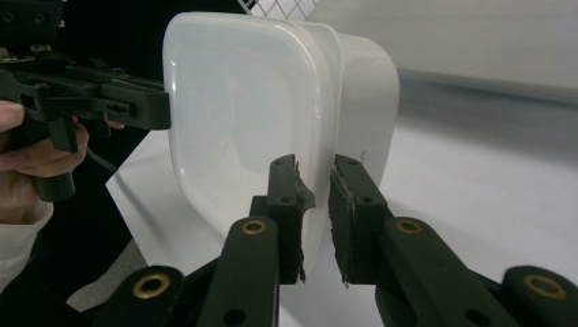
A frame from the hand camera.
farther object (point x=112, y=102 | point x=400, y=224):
Point x=112, y=102.
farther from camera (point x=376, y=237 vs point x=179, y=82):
Point x=179, y=82.
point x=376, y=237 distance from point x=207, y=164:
12.5 cm.
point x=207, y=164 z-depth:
17.5 cm.
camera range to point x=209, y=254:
30.2 cm.
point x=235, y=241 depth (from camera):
6.2 cm.
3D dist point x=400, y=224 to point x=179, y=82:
15.7 cm.
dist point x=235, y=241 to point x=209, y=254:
26.1 cm.
